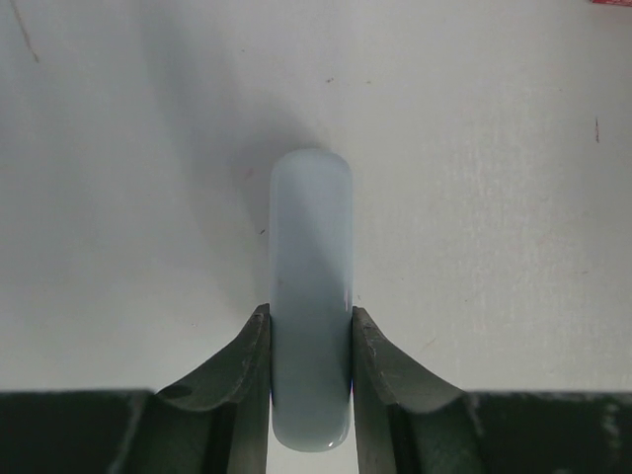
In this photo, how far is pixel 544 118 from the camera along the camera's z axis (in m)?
0.16

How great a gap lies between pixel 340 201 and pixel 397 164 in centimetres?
5.5

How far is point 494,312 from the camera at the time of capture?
0.647 feet

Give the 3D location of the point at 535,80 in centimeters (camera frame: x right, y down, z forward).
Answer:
(8.8, -6.5, 15.6)

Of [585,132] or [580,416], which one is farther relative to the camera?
[585,132]

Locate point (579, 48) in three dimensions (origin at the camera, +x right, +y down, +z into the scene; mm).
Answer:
(104, -76, 152)

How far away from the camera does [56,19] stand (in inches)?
5.76

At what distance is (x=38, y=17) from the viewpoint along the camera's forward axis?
14.6cm

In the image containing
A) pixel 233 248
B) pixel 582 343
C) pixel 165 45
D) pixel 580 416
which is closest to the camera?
pixel 580 416

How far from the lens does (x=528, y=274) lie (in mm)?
189

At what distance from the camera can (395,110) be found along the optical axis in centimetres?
16.0

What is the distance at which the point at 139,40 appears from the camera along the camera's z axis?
0.15 meters

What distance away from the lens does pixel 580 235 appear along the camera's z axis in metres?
0.18

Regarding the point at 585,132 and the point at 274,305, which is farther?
the point at 585,132

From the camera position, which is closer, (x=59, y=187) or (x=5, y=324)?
(x=59, y=187)

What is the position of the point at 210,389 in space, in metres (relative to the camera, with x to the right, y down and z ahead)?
(-0.021, 0.029, 0.075)

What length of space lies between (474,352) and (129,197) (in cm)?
18.9

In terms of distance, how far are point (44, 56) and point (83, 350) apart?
0.14 meters

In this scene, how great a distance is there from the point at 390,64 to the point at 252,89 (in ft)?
0.18

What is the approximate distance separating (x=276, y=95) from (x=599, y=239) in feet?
0.54

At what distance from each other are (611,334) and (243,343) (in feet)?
0.67

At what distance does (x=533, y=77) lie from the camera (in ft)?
0.51

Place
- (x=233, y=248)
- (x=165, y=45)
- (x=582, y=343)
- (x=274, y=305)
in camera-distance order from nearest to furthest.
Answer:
1. (x=274, y=305)
2. (x=165, y=45)
3. (x=233, y=248)
4. (x=582, y=343)
